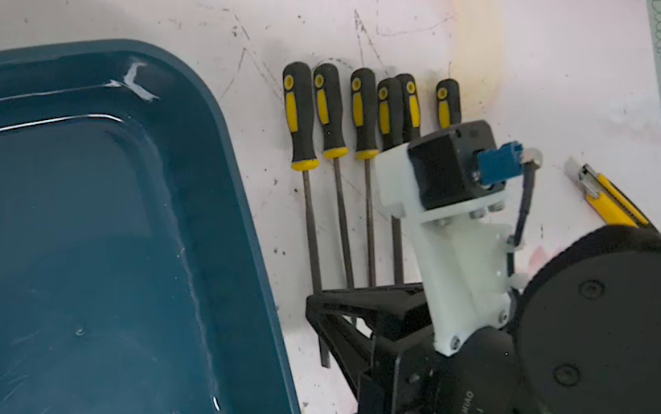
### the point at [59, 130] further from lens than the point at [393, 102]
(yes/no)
no

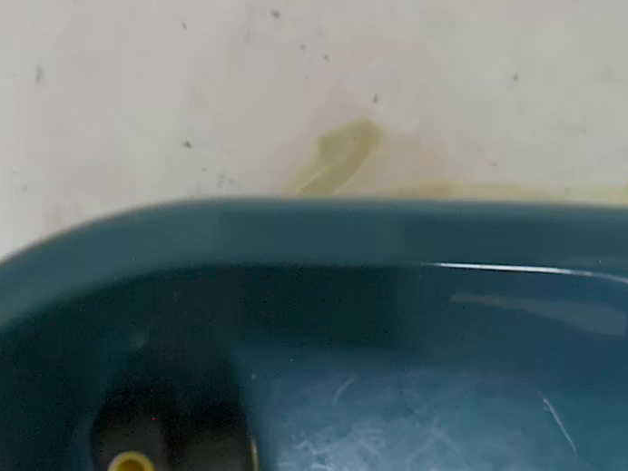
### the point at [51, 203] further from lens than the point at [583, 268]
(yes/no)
yes

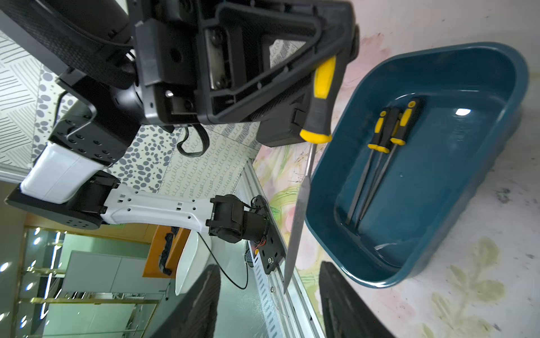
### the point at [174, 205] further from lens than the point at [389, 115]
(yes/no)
yes

